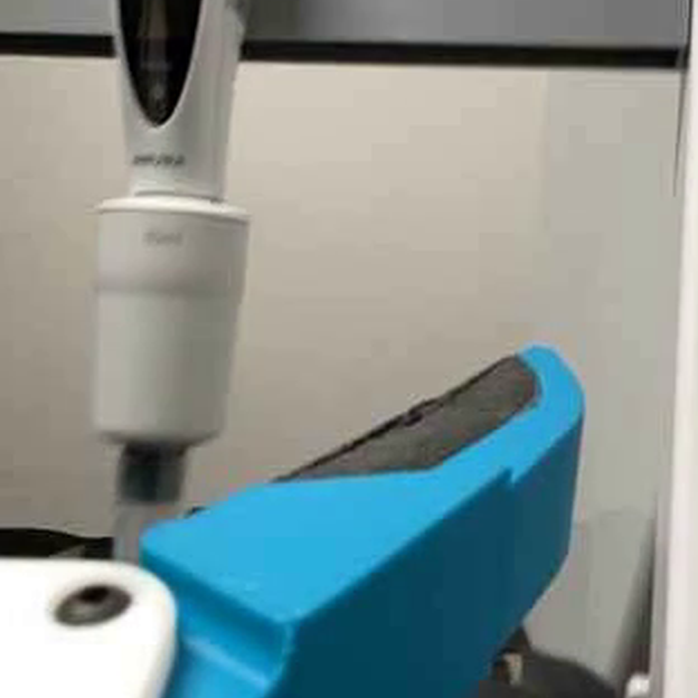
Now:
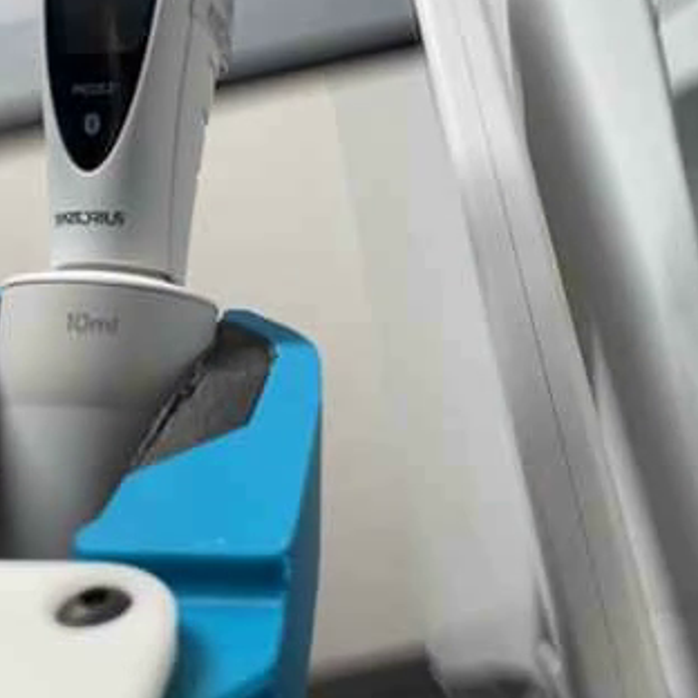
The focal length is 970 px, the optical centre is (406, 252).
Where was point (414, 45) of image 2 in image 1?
[677, 63]
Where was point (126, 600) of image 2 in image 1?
on the gripper
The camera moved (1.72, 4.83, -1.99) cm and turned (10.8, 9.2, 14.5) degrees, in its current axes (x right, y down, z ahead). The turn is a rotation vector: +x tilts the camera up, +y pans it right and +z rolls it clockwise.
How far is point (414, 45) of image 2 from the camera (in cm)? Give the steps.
In image 1: (677, 63)
Lens distortion: small
Without the rotation = (677, 63) rotated by (-10.8, -9.2, -14.5) degrees = (482, 210)
Shift in y = 210 - 45 = 165 px
Pixels from centre = 210 - 252 = -42 px
Depth = (focal length * move down - pixels from centre * move ahead) / shift = (970 * 4.83 - (-42) * (-1.99)) / 165 = (4685.1 - 83.58) / 165 = 4601.52 / 165 = 27.9 cm
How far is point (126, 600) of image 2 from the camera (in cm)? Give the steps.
In image 1: it moves with the camera, so can't triangulate
Estimated depth ≈ 6.7 cm
